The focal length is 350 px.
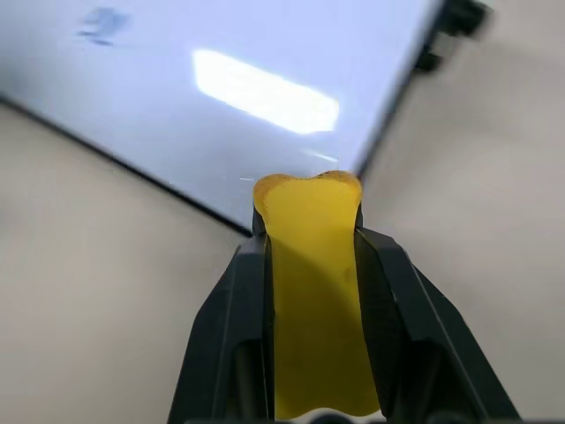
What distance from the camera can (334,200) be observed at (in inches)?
3.94

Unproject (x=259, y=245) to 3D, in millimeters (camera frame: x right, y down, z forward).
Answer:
(-5, 8, 88)

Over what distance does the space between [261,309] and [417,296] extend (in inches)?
1.17

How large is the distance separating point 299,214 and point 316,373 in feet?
0.137

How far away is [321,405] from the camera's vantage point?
0.084 m

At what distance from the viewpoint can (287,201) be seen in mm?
99

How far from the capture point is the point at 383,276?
7.2 centimetres

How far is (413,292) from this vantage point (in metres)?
0.067

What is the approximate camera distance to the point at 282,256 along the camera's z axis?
0.095m

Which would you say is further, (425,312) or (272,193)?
(272,193)

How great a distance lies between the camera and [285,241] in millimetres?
96

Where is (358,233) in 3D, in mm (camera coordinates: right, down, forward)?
(22, 6, 94)

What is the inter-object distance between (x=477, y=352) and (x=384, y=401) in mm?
22

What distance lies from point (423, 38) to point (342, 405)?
0.148 m

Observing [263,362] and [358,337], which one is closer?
[263,362]

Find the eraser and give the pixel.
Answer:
(313,291)

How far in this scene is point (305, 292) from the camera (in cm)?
9.3

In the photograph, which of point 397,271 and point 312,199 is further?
point 312,199
